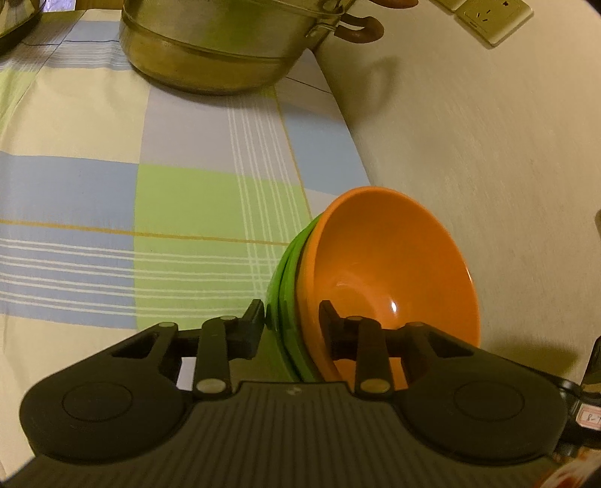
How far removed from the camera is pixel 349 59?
41.5cm

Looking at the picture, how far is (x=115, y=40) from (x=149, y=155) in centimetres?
23.3

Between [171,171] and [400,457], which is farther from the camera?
[171,171]

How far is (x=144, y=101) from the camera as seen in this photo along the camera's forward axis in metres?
0.249

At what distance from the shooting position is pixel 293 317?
0.120 meters

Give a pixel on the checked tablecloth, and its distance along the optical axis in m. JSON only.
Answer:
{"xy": [112, 169], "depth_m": 0.207}

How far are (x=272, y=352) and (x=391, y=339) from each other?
12.5 centimetres

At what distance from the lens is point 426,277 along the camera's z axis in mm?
196

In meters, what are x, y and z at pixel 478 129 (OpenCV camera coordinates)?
(0.203, -0.117, 0.240)

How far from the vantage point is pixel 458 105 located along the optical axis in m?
0.259

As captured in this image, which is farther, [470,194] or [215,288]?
[470,194]

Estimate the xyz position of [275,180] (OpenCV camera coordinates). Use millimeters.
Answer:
(-18, -59, 292)

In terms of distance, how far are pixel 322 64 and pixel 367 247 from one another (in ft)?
1.445

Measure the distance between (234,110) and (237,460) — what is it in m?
0.335

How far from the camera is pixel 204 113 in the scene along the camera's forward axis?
28.2 centimetres

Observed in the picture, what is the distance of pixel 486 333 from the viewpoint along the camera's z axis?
0.228 meters

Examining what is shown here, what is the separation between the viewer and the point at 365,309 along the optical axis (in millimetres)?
206

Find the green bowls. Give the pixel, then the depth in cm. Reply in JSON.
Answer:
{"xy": [287, 285], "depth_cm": 13.1}

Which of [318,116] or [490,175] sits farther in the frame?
[318,116]
